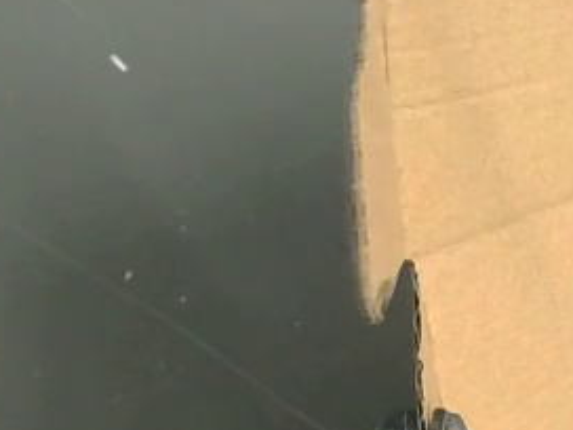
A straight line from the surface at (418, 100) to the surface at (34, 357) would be 16 cm long.
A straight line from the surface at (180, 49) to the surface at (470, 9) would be 20 cm long.
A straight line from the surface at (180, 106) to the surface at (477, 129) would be 19 cm long.
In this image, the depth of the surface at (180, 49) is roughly 36 cm.
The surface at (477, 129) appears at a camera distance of 18 cm.
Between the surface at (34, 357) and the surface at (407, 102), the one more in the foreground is the surface at (407, 102).
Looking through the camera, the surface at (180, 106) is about 35 cm away.
